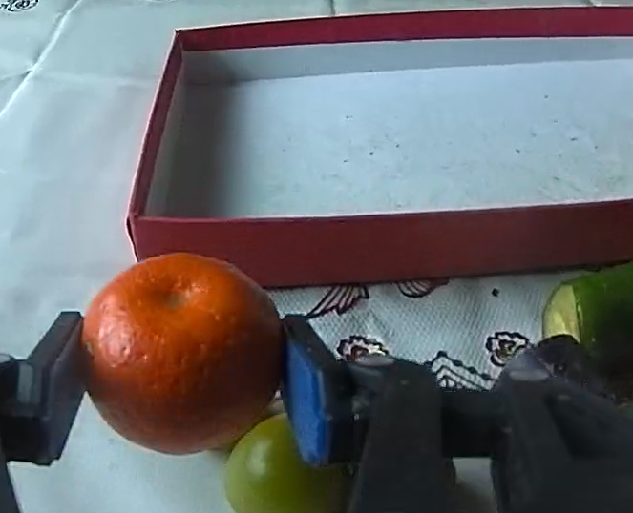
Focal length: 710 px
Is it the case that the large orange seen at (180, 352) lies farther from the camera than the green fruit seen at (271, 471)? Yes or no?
no
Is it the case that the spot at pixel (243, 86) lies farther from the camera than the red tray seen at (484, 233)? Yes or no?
yes
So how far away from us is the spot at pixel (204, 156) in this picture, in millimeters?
336 mm
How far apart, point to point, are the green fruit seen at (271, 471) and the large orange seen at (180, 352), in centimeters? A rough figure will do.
6 cm
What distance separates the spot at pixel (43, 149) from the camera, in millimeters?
346 mm
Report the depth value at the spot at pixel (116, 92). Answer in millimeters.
395 mm
